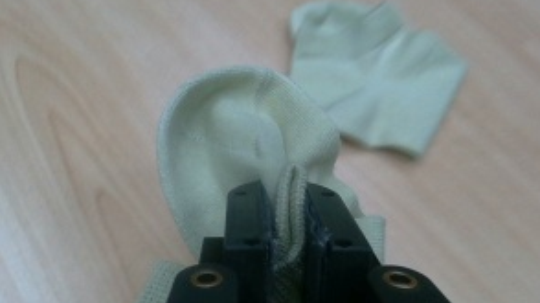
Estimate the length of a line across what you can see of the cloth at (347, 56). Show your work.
Real size ≈ 10.0 cm
Endpoints: (291, 19), (441, 118)
Size in pixels = sqrt((441 - 291)^2 + (118 - 19)^2) = 180 px
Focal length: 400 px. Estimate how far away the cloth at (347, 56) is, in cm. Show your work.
Depth = focal length * real size / size in pixels = 400 * 10.0 / 180 = 22.2 cm
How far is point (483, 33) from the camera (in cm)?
26.1
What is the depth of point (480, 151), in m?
0.22
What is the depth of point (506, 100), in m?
0.24
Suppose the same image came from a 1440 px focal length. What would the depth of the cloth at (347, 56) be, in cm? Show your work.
Depth = focal length * real size / size in pixels = 1440 * 10.0 / 180 = 80.0 cm
